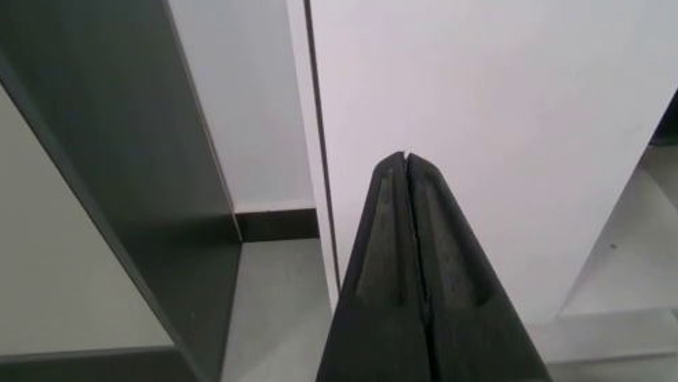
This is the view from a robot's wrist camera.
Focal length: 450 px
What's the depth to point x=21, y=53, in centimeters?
I'd estimate 32.1 centimeters.
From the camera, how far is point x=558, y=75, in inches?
12.3 inches or so.
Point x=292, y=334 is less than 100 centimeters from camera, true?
Yes.
